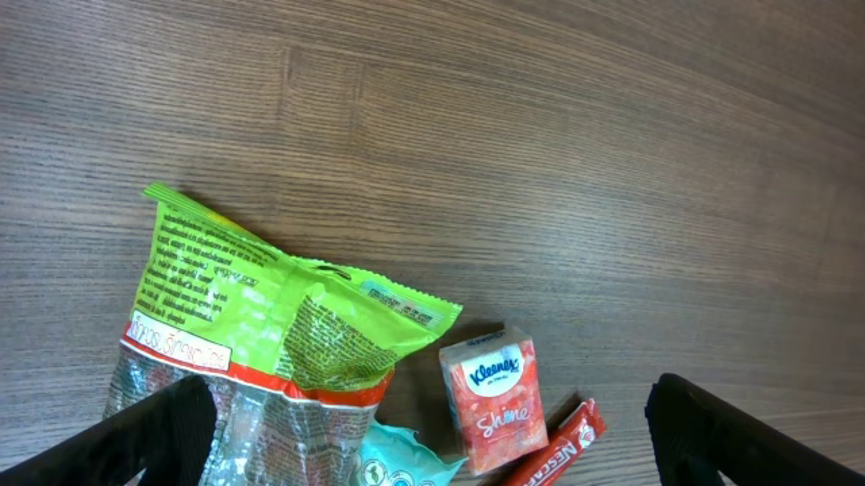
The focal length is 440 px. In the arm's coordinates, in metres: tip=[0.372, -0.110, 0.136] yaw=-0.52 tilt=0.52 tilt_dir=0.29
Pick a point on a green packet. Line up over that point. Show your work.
Green packet: at (292, 324)
Where the gripper would land: (341, 297)
Gap right in the image ≈ -0.021 m
Gap up in the image ≈ -0.009 m
Image right, in the arm's axes = (cos(yaw), sin(yaw)) = (cos(-0.52), sin(-0.52)) = (0.868, -0.497)
Image up, in the arm's axes = (-sin(yaw), cos(yaw)) = (0.497, 0.868)
Move = gap right × image right + gap up × image up = -0.021 × (0.868, -0.497) + (-0.009) × (0.497, 0.868) = (-0.023, 0.003) m
Target = tip + move = (0.372, -0.110) + (-0.023, 0.003) = (0.349, -0.107) m
Distance to move = √((-0.023)² + 0.003²) = 0.023 m
Lined up to begin with (within 0.02 m)? 0.023 ≥ 0.02, so no
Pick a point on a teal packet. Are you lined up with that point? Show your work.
Teal packet: at (398, 463)
Where the gripper would land: (341, 297)
Gap right in the image ≈ 0.032 m
Gap up in the image ≈ -0.094 m
Image right, in the arm's axes = (cos(yaw), sin(yaw)) = (cos(-0.52), sin(-0.52)) = (0.868, -0.497)
Image up, in the arm's axes = (-sin(yaw), cos(yaw)) = (0.497, 0.868)
Move = gap right × image right + gap up × image up = 0.032 × (0.868, -0.497) + (-0.094) × (0.497, 0.868) = (-0.019, -0.097) m
Target = tip + move = (0.372, -0.110) + (-0.019, -0.097) = (0.353, -0.207) m
Distance to move = √((-0.019)² + (-0.097)²) = 0.099 m
Lined up (within 0.02 m)? 0.099 ≥ 0.02, so no
